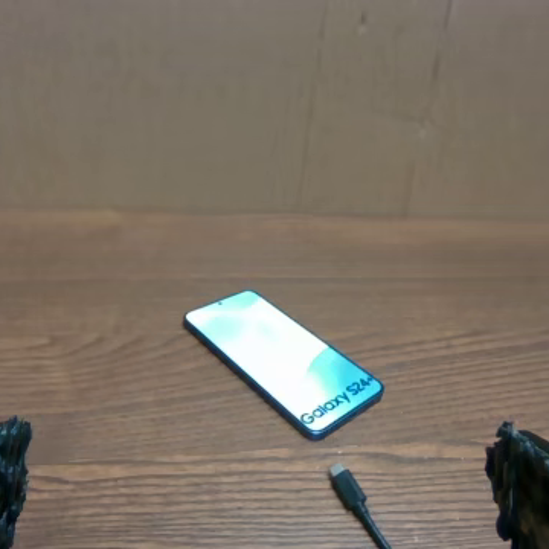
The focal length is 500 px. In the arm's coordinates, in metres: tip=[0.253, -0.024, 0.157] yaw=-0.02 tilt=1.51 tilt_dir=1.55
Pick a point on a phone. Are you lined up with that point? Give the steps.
Phone: pixel (313, 383)
Spot straight below the gripper: below the picture
Offset right in the picture: about 0.049 m
Offset up in the picture: about 0.201 m
Picture right, in the arm's axes = (cos(yaw), sin(yaw)) = (cos(-0.02), sin(-0.02)) = (1.000, -0.020)
Picture up, in the arm's axes = (-sin(yaw), cos(yaw)) = (0.020, 1.000)
Move = offset right * picture right + offset up * picture up = 0.049 * (1.000, -0.020) + 0.201 * (0.020, 1.000) = (0.053, 0.200) m
New position = tip + move = (0.253, -0.024) + (0.053, 0.200) = (0.306, 0.176) m
Distance to move = sqrt(0.053^2 + 0.200^2) = 0.207 m
Lined up (within 0.02 m)? 0.207 >= 0.02, so no
